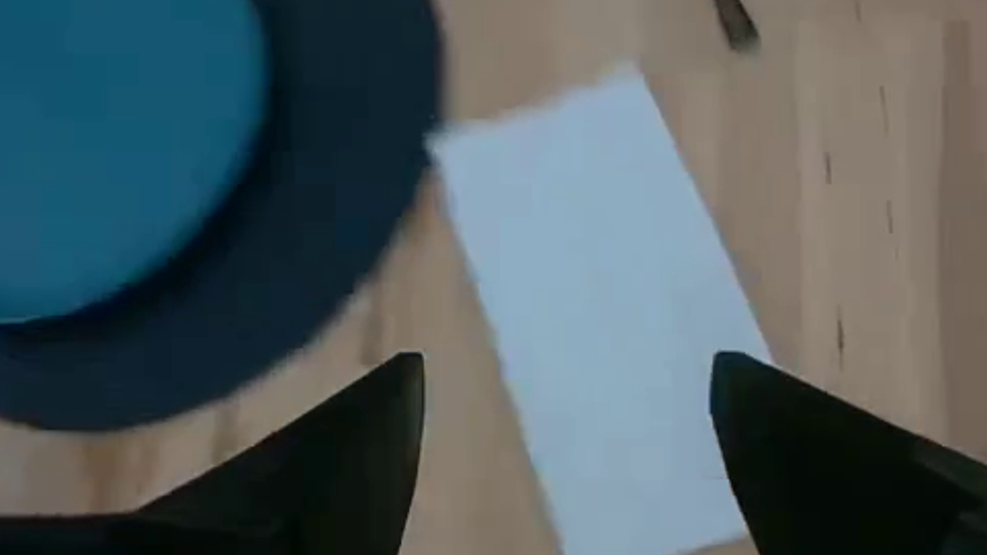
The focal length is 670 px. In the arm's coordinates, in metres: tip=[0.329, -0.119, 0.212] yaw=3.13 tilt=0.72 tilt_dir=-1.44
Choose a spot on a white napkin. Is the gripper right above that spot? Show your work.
White napkin: pixel (613, 320)
Spot straight below the gripper: (583, 460)
Error right in the image ≈ 0.017 m
Error up in the image ≈ 0.066 m
Image right, in the arm's axes = (cos(yaw), sin(yaw)) = (cos(3.13), sin(3.13)) = (-1.000, 0.012)
Image up, in the arm's axes = (-sin(yaw), cos(yaw)) = (-0.012, -1.000)
Move = error right × image right + error up × image up = 0.017 × (-1.000, 0.012) + 0.066 × (-0.012, -1.000) = (-0.018, -0.066) m
Target = tip + move = (0.329, -0.119) + (-0.018, -0.066) = (0.311, -0.185) m
Distance to move = √((-0.018)² + (-0.066)²) = 0.068 m
Lined up (within 0.02 m)? 0.068 ≥ 0.02, so no
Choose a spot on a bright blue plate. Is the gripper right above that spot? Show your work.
Bright blue plate: pixel (60, 146)
Spot straight below the gripper: (583, 460)
Error right in the image ≈ -0.309 m
Error up in the image ≈ 0.183 m
Image right, in the arm's axes = (cos(yaw), sin(yaw)) = (cos(3.13), sin(3.13)) = (-1.000, 0.012)
Image up, in the arm's axes = (-sin(yaw), cos(yaw)) = (-0.012, -1.000)
Move = error right × image right + error up × image up = -0.309 × (-1.000, 0.012) + 0.183 × (-0.012, -1.000) = (0.307, -0.187) m
Target = tip + move = (0.329, -0.119) + (0.307, -0.187) = (0.636, -0.306) m
Distance to move = √(0.307² + (-0.187)²) = 0.359 m
Lined up (within 0.02 m)? 0.359 ≥ 0.02, so no
